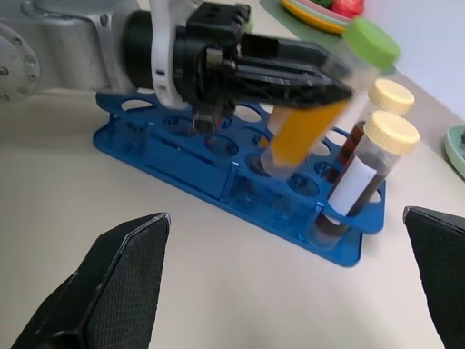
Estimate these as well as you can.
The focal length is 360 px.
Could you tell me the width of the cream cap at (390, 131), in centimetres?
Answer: 3.1 centimetres
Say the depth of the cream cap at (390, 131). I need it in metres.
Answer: 0.214 metres
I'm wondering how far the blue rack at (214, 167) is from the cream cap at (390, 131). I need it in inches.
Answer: 4.9 inches
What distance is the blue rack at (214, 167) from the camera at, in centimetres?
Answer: 27.0 centimetres
